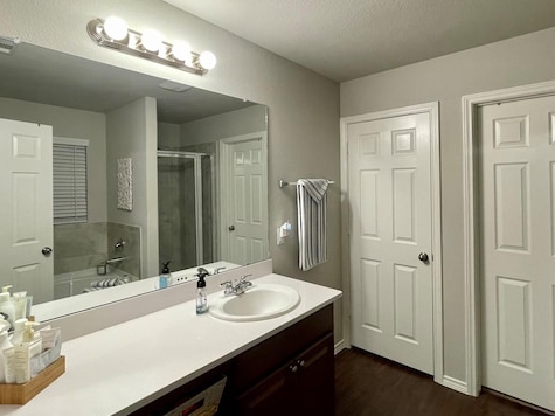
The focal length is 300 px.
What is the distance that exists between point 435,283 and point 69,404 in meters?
2.13

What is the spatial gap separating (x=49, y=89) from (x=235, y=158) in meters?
0.96

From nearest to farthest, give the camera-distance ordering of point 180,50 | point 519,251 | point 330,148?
point 180,50 < point 519,251 < point 330,148

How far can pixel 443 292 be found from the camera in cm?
217

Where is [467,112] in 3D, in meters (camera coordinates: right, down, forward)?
(1.28, -0.64, 1.94)

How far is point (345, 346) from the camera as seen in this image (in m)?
2.74

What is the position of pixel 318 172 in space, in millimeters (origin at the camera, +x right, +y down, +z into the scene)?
(331, -296, 2401)

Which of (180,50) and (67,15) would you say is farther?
(180,50)

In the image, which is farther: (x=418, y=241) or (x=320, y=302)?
(x=418, y=241)

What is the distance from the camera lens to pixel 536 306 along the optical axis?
6.26ft

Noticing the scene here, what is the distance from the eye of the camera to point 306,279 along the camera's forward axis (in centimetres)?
237

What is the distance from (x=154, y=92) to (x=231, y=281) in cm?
111

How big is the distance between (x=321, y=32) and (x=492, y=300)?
2.07 metres

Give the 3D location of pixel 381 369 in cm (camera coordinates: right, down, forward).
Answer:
(80, 123, 244)

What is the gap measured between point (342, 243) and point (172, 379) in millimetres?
1928

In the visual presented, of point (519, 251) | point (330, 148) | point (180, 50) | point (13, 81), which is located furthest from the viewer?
point (330, 148)

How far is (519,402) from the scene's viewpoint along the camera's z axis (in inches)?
79.5

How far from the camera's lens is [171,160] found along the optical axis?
5.22 ft

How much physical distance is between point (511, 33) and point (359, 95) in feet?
3.47

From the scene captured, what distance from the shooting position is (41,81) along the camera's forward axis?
3.87 feet

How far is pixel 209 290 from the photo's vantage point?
172 cm

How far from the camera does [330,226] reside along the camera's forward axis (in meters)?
2.56
